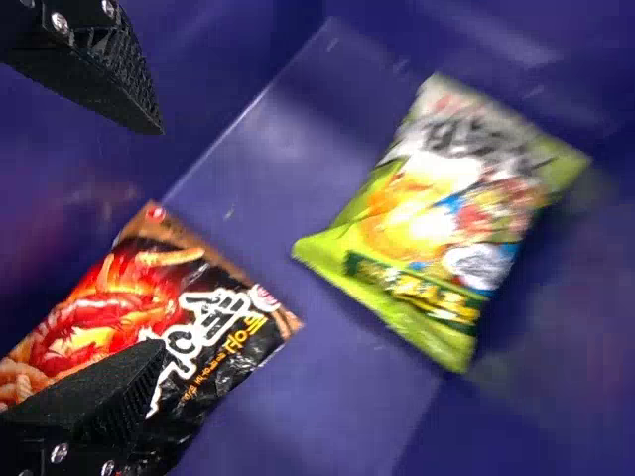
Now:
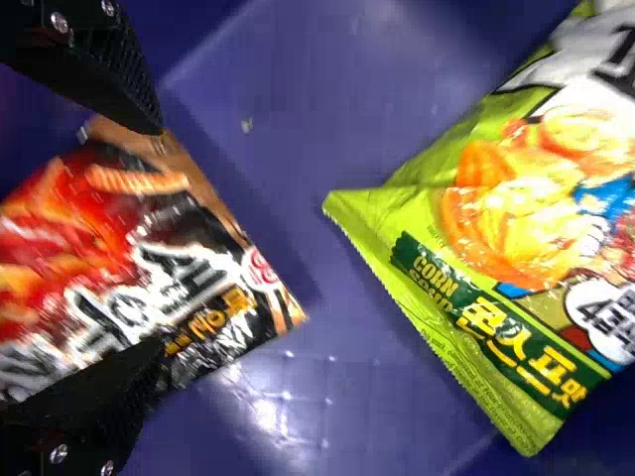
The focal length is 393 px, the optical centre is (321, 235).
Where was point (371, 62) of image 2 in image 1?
[300, 163]
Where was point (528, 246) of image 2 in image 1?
[417, 238]
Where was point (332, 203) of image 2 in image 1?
[298, 247]
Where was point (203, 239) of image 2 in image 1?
[224, 284]
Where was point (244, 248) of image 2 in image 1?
[251, 286]
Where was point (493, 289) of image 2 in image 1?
[405, 267]
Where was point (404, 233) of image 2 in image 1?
[348, 251]
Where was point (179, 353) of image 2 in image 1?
[219, 367]
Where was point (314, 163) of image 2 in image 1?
[278, 229]
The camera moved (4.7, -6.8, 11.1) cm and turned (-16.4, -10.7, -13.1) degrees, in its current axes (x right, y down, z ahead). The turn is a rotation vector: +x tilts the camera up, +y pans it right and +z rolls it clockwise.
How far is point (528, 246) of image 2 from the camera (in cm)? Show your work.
In image 1: (417, 238)
Lens distortion: small
Without the rotation = (417, 238) rotated by (16.4, 10.7, 13.1) degrees = (514, 153)
Shift in y = 153 − 246 = -93 px
Pixels from centre = 153 − 235 = -82 px
Depth = (focal length × move down − pixels from centre × move ahead) / shift = (393 × (-6.8) − (-82) × 11.1) / (-93) = (-2672.4 − (-910.2)) / (-93) = -1762.2 / (-93) = 18.9 cm
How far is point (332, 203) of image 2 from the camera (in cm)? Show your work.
In image 1: (298, 247)
Lens distortion: small
Without the rotation = (298, 247) rotated by (16.4, 10.7, 13.1) degrees = (383, 135)
Shift in y = 135 − 203 = -68 px
Pixels from centre = 135 − 235 = -100 px
Depth = (focal length × move down − pixels from centre × move ahead) / shift = (393 × (-6.8) − (-100) × 11.1) / (-68) = (-2672.4 − (-1110)) / (-68) = -1562.4 / (-68) = 23.0 cm
